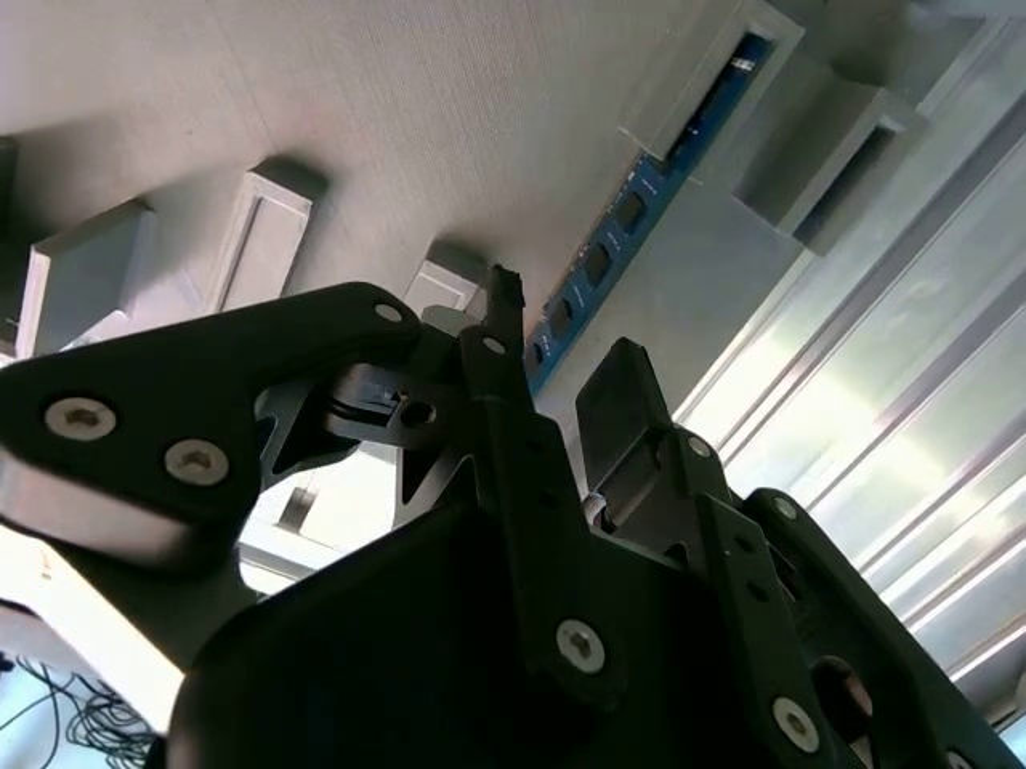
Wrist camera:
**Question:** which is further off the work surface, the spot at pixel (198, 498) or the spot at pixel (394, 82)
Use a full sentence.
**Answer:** The one that's higher is the spot at pixel (198, 498).

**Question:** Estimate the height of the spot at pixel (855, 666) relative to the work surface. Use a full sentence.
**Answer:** The spot at pixel (855, 666) is 11.0 cm above the work surface.

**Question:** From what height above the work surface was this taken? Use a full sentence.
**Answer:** The camera is 16.5 cm above the work surface.

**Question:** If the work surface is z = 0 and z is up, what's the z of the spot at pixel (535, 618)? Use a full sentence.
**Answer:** Relative to the work surface, the height of the spot at pixel (535, 618) is 12.3 cm.

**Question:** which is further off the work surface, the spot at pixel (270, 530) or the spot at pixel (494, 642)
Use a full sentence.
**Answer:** Of the spot at pixel (270, 530) and the spot at pixel (494, 642), the spot at pixel (494, 642) is higher.

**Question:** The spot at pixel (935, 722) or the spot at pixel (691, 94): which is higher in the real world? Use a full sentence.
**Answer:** Of the spot at pixel (935, 722) and the spot at pixel (691, 94), the spot at pixel (935, 722) is higher.

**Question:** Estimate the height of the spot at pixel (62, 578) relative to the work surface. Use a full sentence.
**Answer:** Relative to the work surface, the height of the spot at pixel (62, 578) is 12.2 cm.

